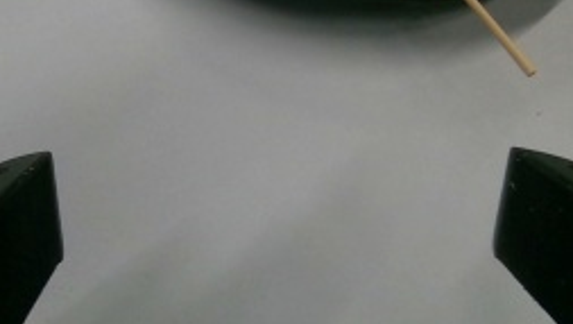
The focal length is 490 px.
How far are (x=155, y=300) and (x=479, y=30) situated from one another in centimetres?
15.4

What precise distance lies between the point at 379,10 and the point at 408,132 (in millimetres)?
57

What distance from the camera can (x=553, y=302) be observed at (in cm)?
8.7

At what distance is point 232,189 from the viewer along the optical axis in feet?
0.468

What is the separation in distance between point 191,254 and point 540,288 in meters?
0.080

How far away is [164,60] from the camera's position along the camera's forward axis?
164 mm

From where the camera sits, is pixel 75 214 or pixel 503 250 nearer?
pixel 503 250

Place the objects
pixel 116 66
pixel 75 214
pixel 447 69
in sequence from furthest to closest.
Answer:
pixel 447 69 → pixel 116 66 → pixel 75 214

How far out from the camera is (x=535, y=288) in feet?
0.300

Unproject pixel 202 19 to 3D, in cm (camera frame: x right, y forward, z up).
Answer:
(-3.1, 17.7, 5.3)

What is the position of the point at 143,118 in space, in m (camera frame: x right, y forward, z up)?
(-0.045, 0.150, 0.014)

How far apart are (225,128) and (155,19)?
0.055 meters

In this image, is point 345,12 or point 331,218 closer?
point 331,218

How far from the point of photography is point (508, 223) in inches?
3.81

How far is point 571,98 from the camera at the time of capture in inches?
7.18

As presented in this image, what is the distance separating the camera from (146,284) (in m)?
0.124

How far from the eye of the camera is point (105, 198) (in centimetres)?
13.4

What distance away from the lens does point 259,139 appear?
15.3cm

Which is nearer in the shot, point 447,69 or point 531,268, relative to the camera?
point 531,268

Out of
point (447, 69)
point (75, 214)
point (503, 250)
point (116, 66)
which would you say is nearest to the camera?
point (503, 250)

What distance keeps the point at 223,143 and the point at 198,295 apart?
47 millimetres

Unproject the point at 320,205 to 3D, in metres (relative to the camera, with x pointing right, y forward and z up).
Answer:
(0.009, 0.145, -0.012)

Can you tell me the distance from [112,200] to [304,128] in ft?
0.208
